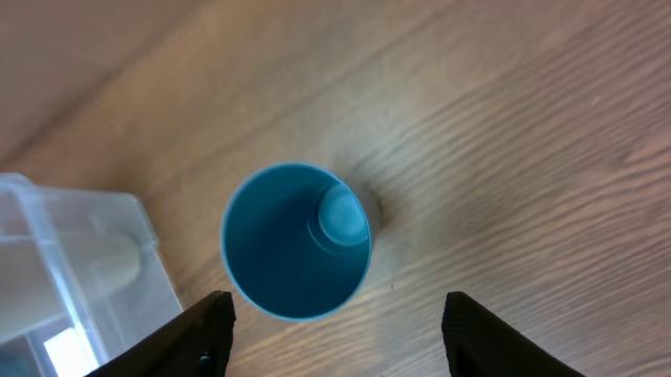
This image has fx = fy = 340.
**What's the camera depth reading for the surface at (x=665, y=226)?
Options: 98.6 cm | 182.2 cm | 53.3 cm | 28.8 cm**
28.8 cm

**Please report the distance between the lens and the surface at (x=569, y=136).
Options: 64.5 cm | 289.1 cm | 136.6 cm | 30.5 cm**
30.5 cm

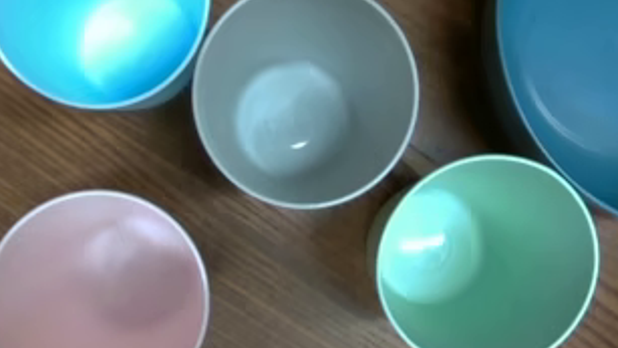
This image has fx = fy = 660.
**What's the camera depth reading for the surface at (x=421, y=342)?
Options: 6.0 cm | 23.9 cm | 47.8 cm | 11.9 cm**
23.9 cm

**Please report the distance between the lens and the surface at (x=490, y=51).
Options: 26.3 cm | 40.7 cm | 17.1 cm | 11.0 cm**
26.3 cm

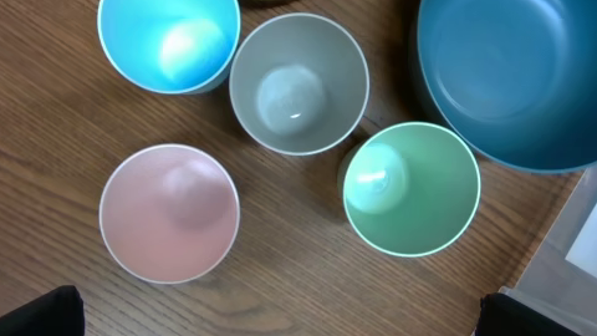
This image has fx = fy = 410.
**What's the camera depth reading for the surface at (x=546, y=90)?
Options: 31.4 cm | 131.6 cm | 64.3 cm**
31.4 cm

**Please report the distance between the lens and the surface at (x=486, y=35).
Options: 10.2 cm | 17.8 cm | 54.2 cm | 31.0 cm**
31.0 cm

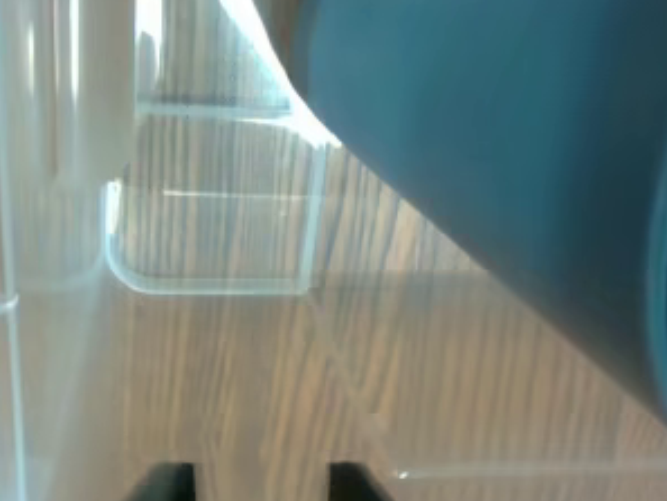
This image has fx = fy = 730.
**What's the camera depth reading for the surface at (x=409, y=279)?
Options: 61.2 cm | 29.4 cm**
29.4 cm

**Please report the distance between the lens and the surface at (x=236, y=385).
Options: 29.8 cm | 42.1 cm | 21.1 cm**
29.8 cm

